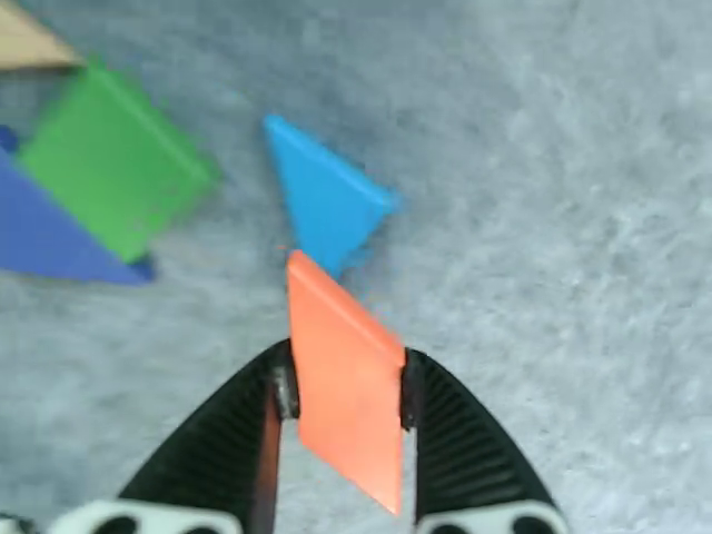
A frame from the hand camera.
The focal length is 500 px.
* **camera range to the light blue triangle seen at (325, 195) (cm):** 12.0
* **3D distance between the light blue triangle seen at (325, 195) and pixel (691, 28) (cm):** 8.8
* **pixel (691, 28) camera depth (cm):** 10.7
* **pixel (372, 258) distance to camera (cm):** 13.7
